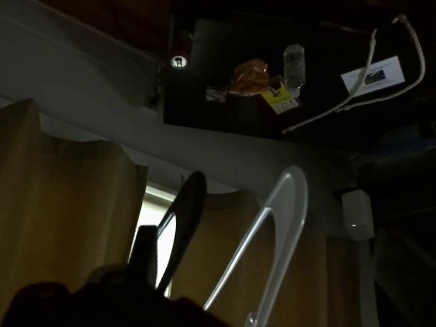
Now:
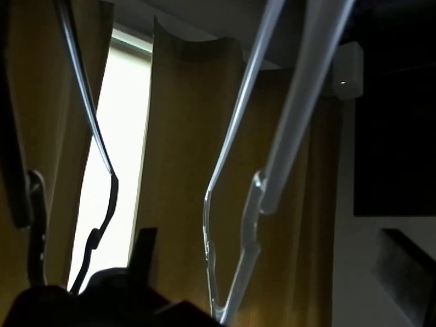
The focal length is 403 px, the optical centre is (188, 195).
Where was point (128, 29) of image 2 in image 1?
[160, 186]
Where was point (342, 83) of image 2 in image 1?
[354, 225]
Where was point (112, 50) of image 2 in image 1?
[145, 203]
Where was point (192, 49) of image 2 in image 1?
[214, 199]
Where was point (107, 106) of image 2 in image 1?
hidden
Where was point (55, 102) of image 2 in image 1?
[95, 247]
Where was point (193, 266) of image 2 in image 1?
out of view
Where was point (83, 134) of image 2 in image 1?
hidden
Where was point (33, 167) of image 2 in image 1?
hidden
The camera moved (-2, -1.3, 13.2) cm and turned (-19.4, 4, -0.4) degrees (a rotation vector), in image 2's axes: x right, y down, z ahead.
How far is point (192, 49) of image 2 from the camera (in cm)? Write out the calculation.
Same point in image 1: (214, 199)
Lens distortion: small
With the camera's turn undone = (214, 199) rotated by (19.4, -4, 0.4) degrees = (187, 58)
Disparity in y = 58 - 49 = 9 px, too small to triangulate
Depth ≈ 141.9 cm
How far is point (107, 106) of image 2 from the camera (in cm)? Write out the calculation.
Same point in image 1: hidden, so can't triangulate
Depth ≈ 126.6 cm
